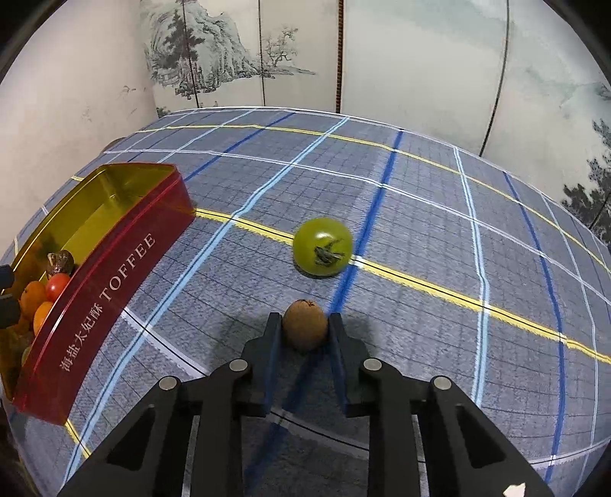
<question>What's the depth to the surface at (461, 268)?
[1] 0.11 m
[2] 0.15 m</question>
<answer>[2] 0.15 m</answer>
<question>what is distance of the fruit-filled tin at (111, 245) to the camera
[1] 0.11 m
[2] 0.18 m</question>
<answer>[1] 0.11 m</answer>
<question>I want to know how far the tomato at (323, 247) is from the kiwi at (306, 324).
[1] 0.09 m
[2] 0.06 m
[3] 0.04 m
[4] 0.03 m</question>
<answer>[3] 0.04 m</answer>
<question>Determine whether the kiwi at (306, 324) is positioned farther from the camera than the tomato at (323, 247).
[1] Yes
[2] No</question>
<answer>[2] No</answer>
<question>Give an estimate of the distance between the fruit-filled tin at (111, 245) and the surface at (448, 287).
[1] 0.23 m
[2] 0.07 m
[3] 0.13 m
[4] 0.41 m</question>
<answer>[1] 0.23 m</answer>
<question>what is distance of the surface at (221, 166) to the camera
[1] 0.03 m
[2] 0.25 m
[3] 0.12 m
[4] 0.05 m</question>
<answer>[2] 0.25 m</answer>
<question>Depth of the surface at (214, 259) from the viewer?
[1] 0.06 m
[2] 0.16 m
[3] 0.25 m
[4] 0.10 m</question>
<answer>[2] 0.16 m</answer>
